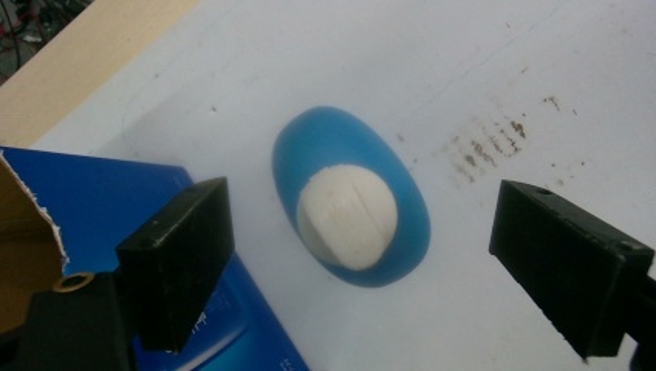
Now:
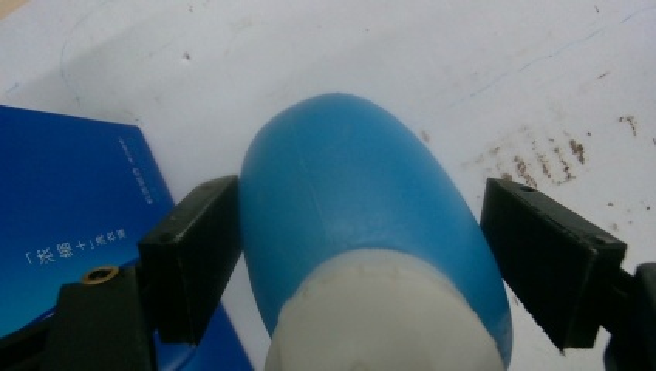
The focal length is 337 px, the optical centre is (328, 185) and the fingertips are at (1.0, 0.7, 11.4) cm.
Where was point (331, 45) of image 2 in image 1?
[319, 83]
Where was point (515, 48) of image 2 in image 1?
[455, 62]
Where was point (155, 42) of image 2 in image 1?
[189, 103]
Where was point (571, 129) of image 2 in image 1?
[510, 113]
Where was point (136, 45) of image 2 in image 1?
[176, 108]
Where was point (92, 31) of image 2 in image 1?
[142, 103]
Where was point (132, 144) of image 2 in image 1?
[181, 179]
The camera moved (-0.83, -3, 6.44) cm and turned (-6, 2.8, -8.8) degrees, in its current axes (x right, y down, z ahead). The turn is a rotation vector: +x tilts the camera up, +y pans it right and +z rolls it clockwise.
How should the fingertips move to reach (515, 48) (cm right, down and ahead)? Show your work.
Match in image 1: (455, 62)
Lens distortion: small
Corrected for the turn = (455, 62) rotated by (6, -2.8, 8.8) degrees = (462, 44)
Shift in x = 462 - 515 = -53 px
Pixels from centre = 462 - 328 = 134 px
Depth = (focal length · move right - pixels from centre · move ahead) / shift = (337 · (-0.83) - 134 · 6.44) / (-53) = (-279.71 - 862.96) / (-53) = -1142.67 / (-53) = 21.6 cm
Right of the camera ≈ 12.2 cm
Down from the camera ≈ -8.9 cm
From the fingertips = (right, down, depth) - fingertips = (12.2, -8.9, 21.6) - (1.0, 0.7, 11.4) = (11.2, -9.6, 10.2) cm
Between the fingers? no
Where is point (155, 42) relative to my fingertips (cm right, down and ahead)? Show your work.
Match in image 1: (189, 103)
Lens distortion: small
Corrected for the turn = (189, 103) rotated by (6, -2.8, 8.8) degrees = (182, 39)
Shift in x = 182 - 155 = 27 px
Pixels from centre = 182 - 328 = -146 px
Depth = (focal length · move right - pixels from centre · move ahead) / shift = (337 · (-0.83) - (-146) · 6.44) / 27 = (-279.71 - (-940.24)) / 27 = 660.53 / 27 = 24.5 cm
Right of the camera ≈ -12.7 cm
Down from the camera ≈ -10.5 cm
From the fingertips = (right, down, depth) - fingertips = (-12.7, -10.5, 24.5) - (1.0, 0.7, 11.4) = (-13.7, -11.2, 13.1) cm
Between the fingers? no
